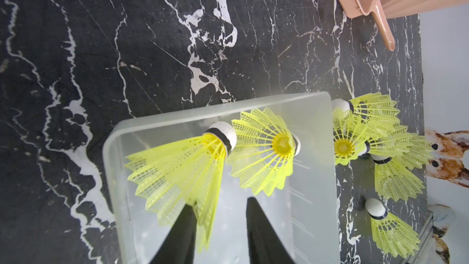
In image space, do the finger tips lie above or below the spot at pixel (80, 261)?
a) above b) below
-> a) above
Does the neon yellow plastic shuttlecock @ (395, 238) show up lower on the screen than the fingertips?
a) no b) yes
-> b) yes
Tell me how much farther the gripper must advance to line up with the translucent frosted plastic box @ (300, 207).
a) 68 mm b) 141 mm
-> a) 68 mm
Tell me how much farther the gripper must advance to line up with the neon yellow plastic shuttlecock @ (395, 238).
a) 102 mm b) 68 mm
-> a) 102 mm
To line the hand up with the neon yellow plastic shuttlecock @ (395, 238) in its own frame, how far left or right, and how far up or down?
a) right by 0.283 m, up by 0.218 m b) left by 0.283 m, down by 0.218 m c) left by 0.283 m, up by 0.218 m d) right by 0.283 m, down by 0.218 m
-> d) right by 0.283 m, down by 0.218 m
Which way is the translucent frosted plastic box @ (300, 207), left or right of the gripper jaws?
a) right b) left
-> a) right
